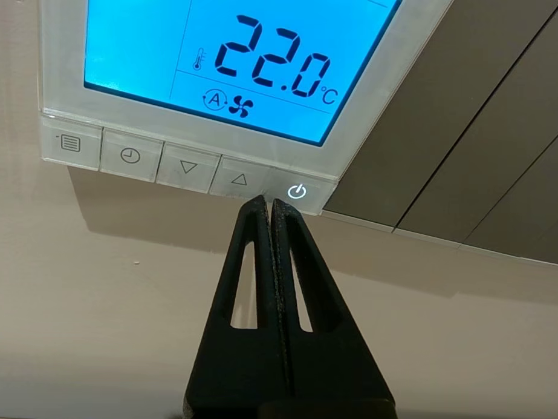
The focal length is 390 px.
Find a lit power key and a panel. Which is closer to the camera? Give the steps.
Lit power key: pixel (296, 191), depth ≈ 12.2 cm
Panel: pixel (61, 72), depth ≈ 9.4 cm
Compare the depths: 9.4 < 12.2
Closer to the camera: panel
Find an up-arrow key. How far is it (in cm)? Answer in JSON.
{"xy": [239, 180], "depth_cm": 11.8}
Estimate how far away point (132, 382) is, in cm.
24.4
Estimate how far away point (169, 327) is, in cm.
20.4
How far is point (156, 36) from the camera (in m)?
0.090
